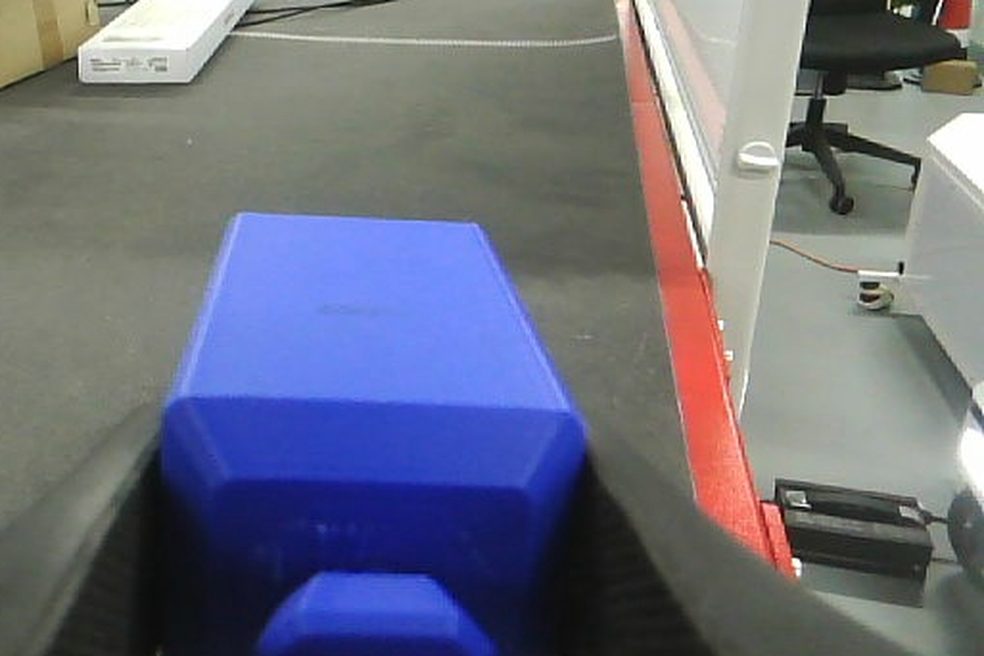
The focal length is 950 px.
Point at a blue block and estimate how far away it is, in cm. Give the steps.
Position in the image: (373, 419)
Endpoints: (164, 472), (578, 472)
Span in pixels = 578 - 164 = 414 px
Real span ≈ 4.4 cm
Distance from the camera = focal length * real span / span in pixels = 950 * 4.4 / 414 = 10.1 cm
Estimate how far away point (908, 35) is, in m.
2.747
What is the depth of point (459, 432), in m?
0.099
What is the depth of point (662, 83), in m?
1.154
